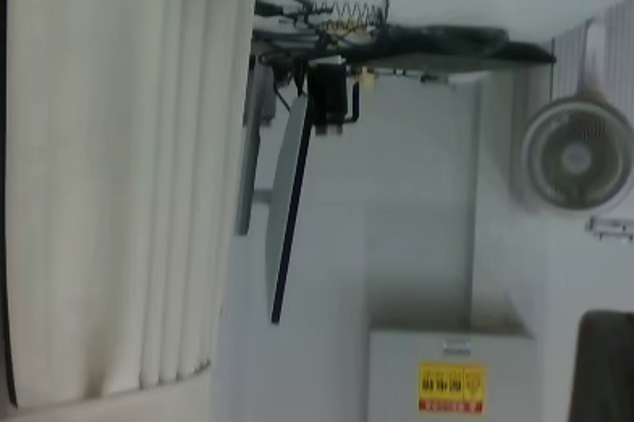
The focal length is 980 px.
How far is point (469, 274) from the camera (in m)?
2.421
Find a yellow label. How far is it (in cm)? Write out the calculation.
Pixel: (450, 388)
Edge pixels: (418, 388), (486, 388)
Span in the image = 486 - 418 = 68 px
Actual span ≈ 16.3 cm
Distance = focal length × actual span / span in the image = 980 × 16.3 / 68 = 234.9 cm
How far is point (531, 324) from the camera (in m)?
2.397
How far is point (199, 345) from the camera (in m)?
0.913
